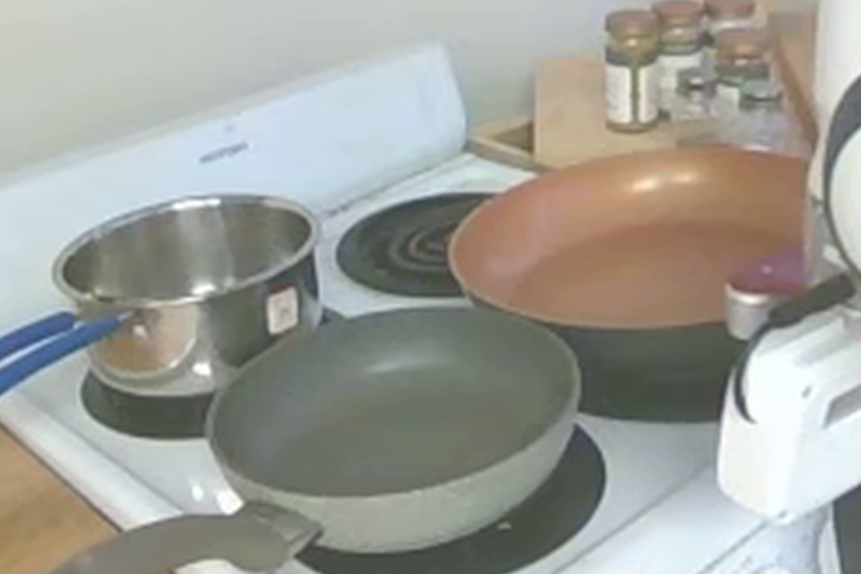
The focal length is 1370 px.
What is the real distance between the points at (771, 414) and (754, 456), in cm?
2.2
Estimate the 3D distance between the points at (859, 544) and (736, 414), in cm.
12.8
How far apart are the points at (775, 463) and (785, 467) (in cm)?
0.6
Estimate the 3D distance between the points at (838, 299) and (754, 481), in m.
0.084
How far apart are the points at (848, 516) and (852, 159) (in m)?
0.260
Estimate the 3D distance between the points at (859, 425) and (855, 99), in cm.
18.9
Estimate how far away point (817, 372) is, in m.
0.562
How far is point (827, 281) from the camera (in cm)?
58.2
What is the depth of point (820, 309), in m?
0.573
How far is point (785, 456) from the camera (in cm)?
56.5
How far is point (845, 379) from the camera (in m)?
0.576
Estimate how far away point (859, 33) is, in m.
0.546
